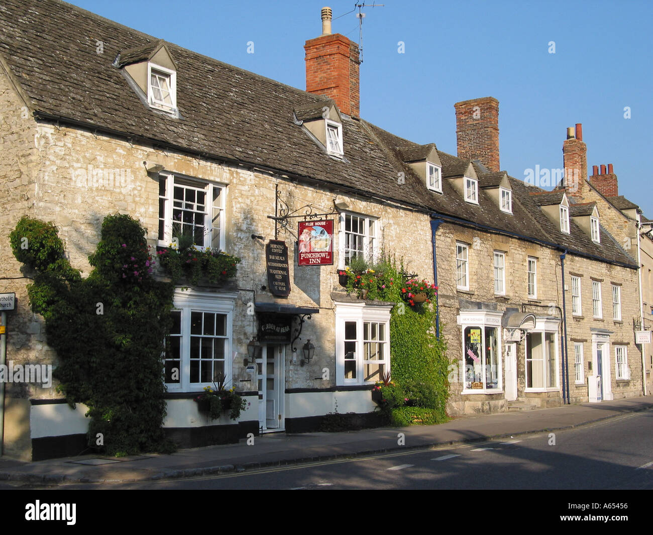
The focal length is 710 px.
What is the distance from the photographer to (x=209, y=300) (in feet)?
50.1

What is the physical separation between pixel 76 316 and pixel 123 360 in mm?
1253

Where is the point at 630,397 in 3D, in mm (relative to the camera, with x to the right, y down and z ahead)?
(14883, 6341, 34531)

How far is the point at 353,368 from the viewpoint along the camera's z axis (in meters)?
19.0

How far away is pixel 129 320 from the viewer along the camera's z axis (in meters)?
13.6

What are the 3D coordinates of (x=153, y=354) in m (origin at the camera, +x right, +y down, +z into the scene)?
(-3.38, 1.71, 13.81)

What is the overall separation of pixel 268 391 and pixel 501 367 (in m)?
10.8

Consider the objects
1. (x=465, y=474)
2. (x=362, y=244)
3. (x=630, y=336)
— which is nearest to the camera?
(x=465, y=474)

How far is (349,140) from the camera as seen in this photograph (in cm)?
2217

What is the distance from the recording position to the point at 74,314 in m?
12.8

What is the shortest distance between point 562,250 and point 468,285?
782 cm

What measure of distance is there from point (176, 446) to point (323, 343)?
5.37 meters

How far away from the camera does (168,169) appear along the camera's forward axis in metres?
14.8

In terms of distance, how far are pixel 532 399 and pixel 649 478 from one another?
53.9 feet

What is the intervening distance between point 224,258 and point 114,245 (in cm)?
271

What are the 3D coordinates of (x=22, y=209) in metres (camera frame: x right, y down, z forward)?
(-5.61, -1.07, 13.01)

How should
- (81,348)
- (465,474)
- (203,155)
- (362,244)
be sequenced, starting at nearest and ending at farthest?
(465,474), (81,348), (203,155), (362,244)

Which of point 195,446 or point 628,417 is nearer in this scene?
point 195,446

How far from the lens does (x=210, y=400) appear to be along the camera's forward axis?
14703 millimetres

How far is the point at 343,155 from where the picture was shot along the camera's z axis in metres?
20.7

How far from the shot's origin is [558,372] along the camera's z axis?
2853 cm

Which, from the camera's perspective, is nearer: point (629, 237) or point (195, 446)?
point (195, 446)
